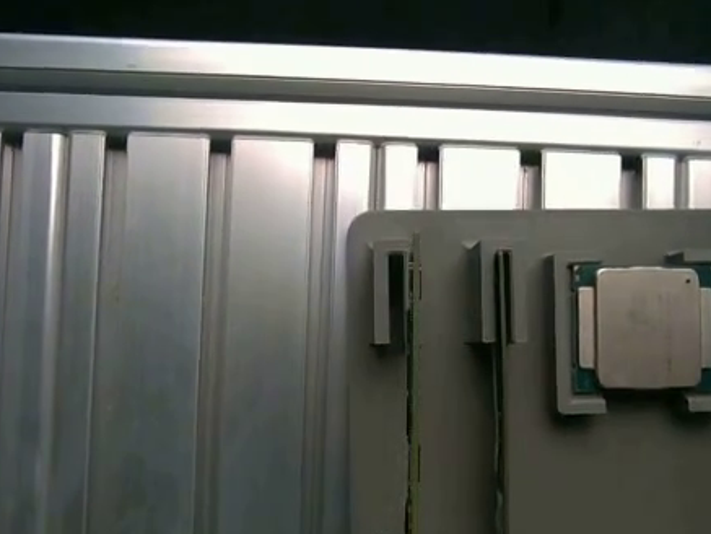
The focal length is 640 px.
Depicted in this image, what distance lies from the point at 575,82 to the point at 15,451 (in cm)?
25.3

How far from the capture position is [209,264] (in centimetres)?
24.4

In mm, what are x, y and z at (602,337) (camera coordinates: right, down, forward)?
(85, 24, 215)

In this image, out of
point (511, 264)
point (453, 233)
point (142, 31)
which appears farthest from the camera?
point (142, 31)

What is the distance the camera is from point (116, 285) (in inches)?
9.57

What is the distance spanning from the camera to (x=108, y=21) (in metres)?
1.142

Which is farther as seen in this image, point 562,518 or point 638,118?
point 638,118

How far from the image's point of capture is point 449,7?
1.149m

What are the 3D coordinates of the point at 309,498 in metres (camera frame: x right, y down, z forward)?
(-0.017, 0.086, 0.231)

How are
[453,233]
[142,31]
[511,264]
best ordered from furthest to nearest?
[142,31]
[453,233]
[511,264]

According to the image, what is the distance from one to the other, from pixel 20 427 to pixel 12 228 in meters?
0.074

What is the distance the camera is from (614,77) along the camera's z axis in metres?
0.251

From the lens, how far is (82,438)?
0.773 feet

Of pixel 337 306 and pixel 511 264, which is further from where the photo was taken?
pixel 337 306

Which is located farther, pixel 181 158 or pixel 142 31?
pixel 142 31

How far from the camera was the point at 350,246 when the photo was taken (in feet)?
0.774

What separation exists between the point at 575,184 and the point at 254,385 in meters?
0.143

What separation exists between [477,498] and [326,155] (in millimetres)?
139

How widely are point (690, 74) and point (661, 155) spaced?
1.38 inches

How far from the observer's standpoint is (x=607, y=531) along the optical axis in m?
0.220

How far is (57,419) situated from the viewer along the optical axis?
0.236 meters

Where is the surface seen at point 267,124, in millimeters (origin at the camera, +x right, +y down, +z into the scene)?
(-33, -54, 249)

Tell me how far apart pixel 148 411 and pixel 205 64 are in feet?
0.434
